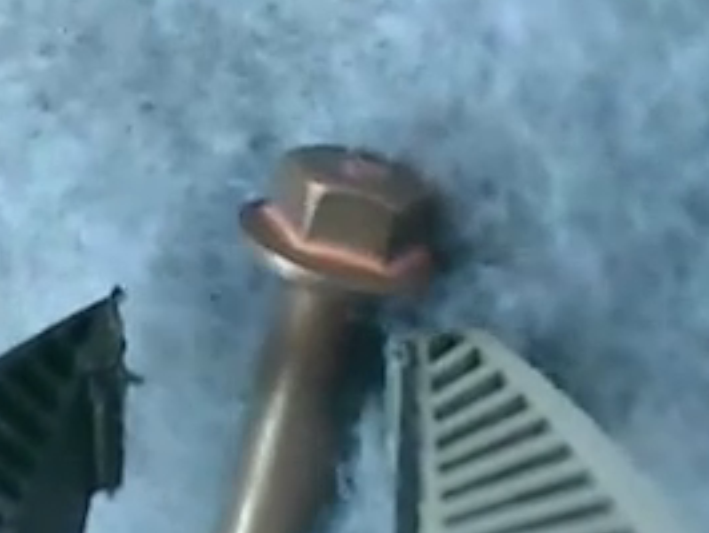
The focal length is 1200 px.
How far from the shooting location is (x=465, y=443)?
10.6cm

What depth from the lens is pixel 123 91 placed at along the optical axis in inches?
4.95

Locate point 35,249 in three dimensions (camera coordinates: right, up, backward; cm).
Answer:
(-3.6, 0.2, -13.4)

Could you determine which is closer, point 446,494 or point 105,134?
point 446,494

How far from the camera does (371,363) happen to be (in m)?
0.13

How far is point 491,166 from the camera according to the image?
119mm

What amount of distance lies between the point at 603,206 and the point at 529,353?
0.02 meters

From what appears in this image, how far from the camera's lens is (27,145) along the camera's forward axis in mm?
130

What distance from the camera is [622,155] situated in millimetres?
116

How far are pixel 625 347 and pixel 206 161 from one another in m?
0.04

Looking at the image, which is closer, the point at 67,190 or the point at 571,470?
the point at 571,470

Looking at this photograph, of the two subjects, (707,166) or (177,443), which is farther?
(177,443)

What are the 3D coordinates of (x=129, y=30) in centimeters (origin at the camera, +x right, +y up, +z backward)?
(-2.4, 2.5, -12.4)

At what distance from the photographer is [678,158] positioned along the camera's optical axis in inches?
4.53

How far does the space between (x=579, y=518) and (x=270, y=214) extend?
40 mm

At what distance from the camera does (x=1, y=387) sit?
0.11 m

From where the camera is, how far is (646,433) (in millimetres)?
123

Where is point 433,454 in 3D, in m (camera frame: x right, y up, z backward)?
(0.006, -0.015, -0.105)

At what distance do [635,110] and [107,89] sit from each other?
5.4cm

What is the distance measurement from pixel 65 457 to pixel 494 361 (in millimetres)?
40

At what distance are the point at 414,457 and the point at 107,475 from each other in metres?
0.03
